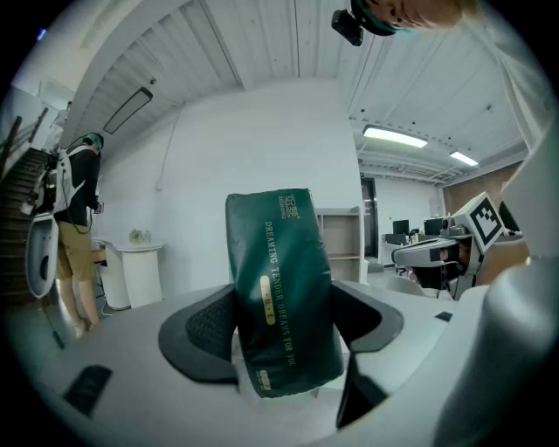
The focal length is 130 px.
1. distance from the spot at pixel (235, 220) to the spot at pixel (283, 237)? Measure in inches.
~1.7 in
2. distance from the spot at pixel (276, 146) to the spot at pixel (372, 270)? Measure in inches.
~118.7 in
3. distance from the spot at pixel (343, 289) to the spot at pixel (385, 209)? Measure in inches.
~147.4 in
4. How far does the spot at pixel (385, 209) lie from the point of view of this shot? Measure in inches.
~109.5 in
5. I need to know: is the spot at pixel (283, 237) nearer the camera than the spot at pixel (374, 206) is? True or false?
True
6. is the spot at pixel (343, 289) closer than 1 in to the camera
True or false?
False
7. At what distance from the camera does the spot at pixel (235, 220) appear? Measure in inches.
~4.3 in
